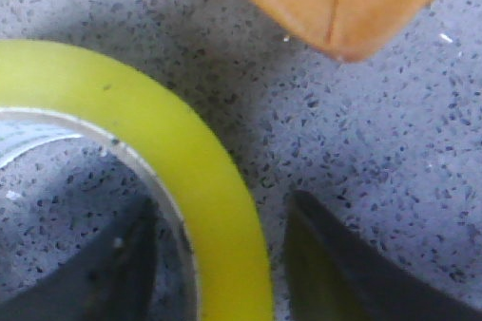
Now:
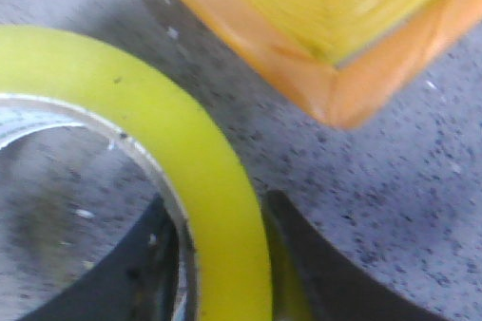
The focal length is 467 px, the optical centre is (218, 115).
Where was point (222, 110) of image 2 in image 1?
[190, 65]
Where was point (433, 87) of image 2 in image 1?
[448, 40]
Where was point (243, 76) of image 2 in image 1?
[217, 23]
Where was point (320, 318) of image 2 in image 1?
on the gripper
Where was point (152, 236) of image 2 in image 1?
on the gripper
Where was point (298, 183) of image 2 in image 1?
[282, 156]
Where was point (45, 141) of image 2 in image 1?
out of view
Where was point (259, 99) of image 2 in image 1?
[235, 52]
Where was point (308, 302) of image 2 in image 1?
on the gripper
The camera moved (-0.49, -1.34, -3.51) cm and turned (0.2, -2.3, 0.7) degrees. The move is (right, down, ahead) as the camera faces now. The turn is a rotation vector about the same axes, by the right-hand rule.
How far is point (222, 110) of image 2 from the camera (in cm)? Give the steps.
In image 1: (190, 65)
Lens distortion: small
With the camera's turn undone = (190, 65) rotated by (-0.2, 2.3, -0.7) degrees = (208, 67)
Shift in y = 67 - 110 = -43 px
Pixels from centre = 67 - 115 = -48 px
Depth = (focal length · move down - pixels from centre · move ahead) / shift = (467 · (-1.34) - (-48) · (-3.51)) / (-43) = (-625.78 - 168.48) / (-43) = -794.26 / (-43) = 18.5 cm
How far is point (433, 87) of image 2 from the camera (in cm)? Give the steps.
In image 1: (448, 40)
Lens distortion: small
With the camera's turn undone = (448, 40) rotated by (-0.2, 2.3, -0.7) degrees = (471, 37)
Shift in y = 37 - 87 = -50 px
Pixels from centre = 37 - 115 = -78 px
Depth = (focal length · move down - pixels from centre · move ahead) / shift = (467 · (-1.34) - (-78) · (-3.51)) / (-50) = (-625.78 - 273.78) / (-50) = -899.56 / (-50) = 18.0 cm
